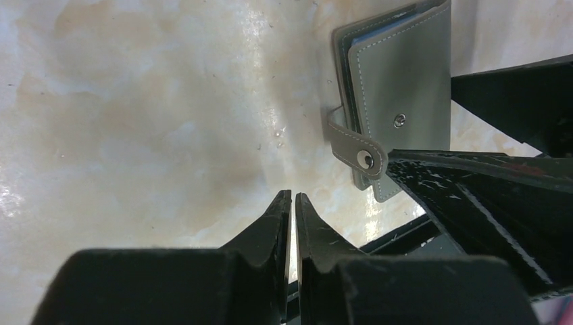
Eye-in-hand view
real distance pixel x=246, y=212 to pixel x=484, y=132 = 22 centimeters.
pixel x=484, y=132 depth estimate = 25 centimeters.
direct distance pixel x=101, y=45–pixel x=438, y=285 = 13 centimeters.
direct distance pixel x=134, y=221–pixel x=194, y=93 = 7 centimeters.
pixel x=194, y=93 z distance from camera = 13 centimeters.
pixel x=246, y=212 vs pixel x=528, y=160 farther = Pixel x=246, y=212.
